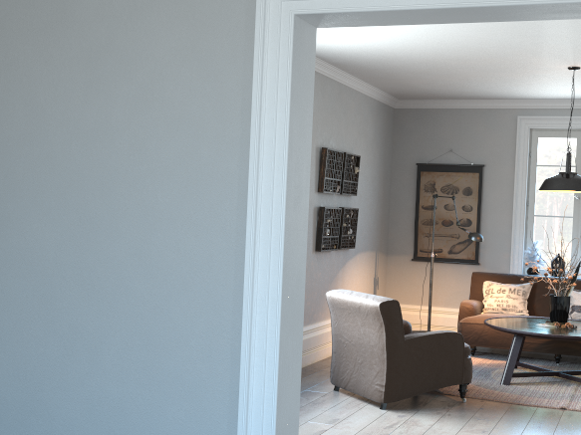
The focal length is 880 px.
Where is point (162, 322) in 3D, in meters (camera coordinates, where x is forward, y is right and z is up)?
(3.26, -0.47, -0.39)

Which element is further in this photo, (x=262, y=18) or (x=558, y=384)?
(x=558, y=384)

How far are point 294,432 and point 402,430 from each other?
8.59 ft

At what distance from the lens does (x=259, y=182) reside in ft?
10.1

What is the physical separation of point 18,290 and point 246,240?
3.38 ft

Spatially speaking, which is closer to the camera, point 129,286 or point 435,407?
point 129,286

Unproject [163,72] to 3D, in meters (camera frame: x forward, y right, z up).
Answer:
(3.27, -0.46, 0.53)

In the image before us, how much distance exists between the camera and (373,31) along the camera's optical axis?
21.4 feet

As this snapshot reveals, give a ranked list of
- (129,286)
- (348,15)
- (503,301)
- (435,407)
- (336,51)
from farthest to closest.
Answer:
(503,301)
(336,51)
(435,407)
(129,286)
(348,15)

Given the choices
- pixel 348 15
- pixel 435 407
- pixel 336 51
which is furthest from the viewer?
pixel 336 51

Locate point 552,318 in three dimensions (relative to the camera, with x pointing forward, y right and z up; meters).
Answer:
(7.62, 2.28, -0.87)

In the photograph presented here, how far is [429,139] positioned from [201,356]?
7417 mm

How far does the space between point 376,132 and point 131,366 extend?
6.79 m

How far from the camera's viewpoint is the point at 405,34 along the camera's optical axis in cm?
656

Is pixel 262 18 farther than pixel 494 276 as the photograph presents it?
No

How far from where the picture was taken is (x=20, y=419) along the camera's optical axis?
349 cm

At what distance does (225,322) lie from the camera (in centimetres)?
316

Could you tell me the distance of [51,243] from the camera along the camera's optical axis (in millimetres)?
3446

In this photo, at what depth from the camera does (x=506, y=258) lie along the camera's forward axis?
389 inches

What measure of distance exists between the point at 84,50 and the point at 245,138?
2.52 feet

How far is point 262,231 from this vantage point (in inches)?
122

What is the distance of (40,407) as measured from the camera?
3459 millimetres

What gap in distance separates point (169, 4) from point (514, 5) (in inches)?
49.2
